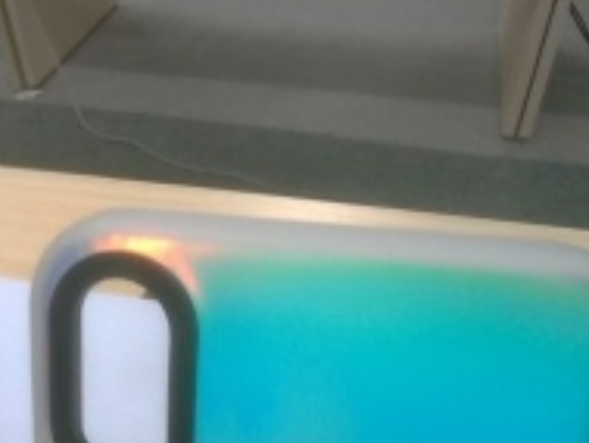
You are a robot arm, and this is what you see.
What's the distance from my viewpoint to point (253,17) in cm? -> 206 centimetres
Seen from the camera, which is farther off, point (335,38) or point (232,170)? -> point (335,38)
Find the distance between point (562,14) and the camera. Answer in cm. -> 144 centimetres
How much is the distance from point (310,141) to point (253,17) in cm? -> 67 centimetres
